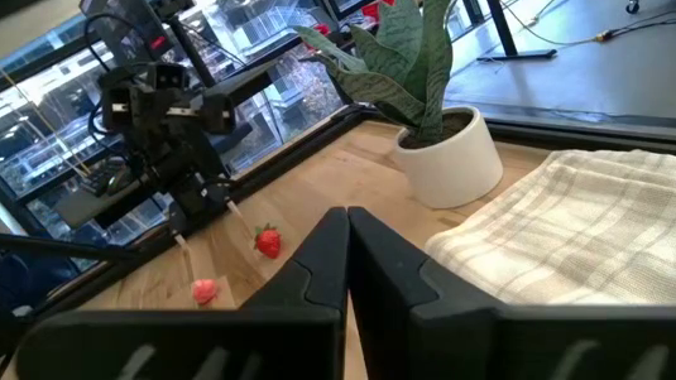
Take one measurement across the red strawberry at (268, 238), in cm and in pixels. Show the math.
Physical size ≈ 3.8 cm
Endpoints: (266, 255), (270, 225)
Size in the image = √((270 − 266)² + (255 − 225)²) = 30 px
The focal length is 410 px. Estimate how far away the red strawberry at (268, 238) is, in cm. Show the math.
Depth = focal length × physical size ÷ size in the image = 410 × 3.8 ÷ 30 = 51.9 cm
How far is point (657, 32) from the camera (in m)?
2.466
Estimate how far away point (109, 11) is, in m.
1.341
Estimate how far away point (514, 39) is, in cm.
357.0
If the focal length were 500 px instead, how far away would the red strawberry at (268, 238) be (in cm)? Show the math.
Depth = focal length × physical size ÷ size in the image = 500 × 3.8 ÷ 30 = 63.3 cm
